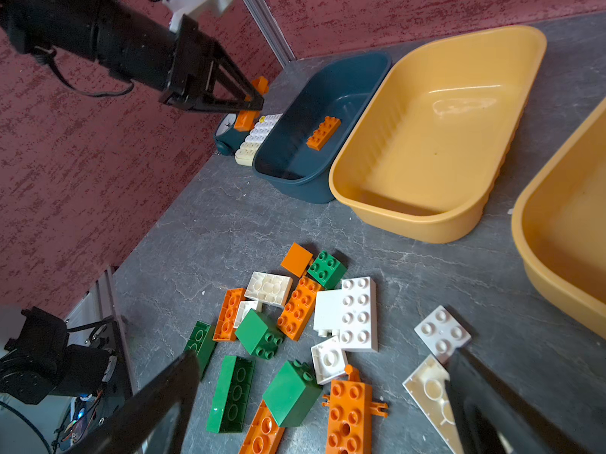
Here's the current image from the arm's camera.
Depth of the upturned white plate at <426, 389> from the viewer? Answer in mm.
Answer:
Depth: 187 mm.
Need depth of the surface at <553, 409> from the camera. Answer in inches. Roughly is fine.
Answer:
About 6 in.
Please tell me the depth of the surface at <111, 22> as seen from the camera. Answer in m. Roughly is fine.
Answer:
0.23 m, roughly.
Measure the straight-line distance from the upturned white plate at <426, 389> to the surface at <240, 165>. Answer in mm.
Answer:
I'd say 509 mm.
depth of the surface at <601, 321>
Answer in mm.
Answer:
Its depth is about 134 mm.
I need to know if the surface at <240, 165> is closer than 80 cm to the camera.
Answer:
Yes.
